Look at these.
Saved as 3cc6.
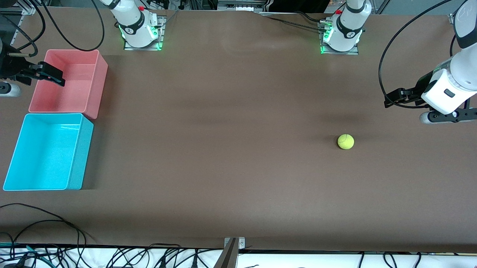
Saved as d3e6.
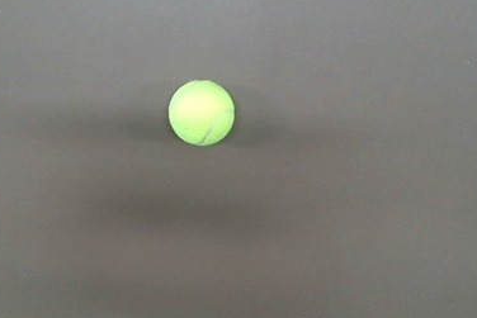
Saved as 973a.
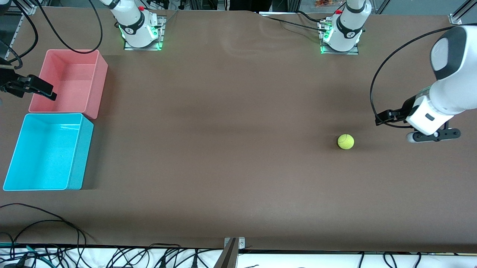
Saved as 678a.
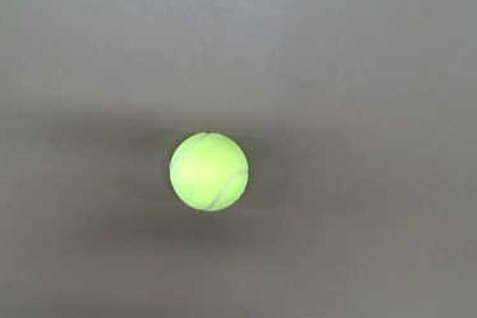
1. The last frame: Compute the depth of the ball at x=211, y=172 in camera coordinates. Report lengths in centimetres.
The camera is 39.6 centimetres from the ball at x=211, y=172.
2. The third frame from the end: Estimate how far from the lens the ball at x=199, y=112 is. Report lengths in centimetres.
Its depth is about 47.5 centimetres.
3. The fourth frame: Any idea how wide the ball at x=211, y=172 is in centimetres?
Somewhere near 6.6 centimetres.
